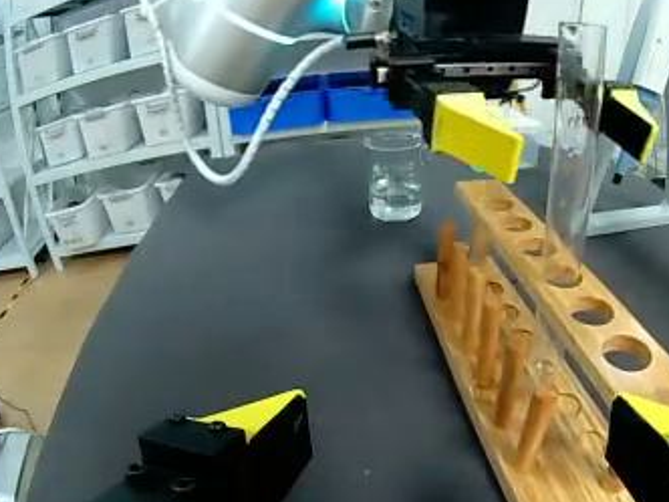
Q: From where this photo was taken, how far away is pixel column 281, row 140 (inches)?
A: 82.9 in
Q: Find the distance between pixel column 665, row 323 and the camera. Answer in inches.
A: 9.8 in
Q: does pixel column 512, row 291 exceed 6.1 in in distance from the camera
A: yes
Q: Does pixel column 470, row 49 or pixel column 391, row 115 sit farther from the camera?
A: pixel column 391, row 115
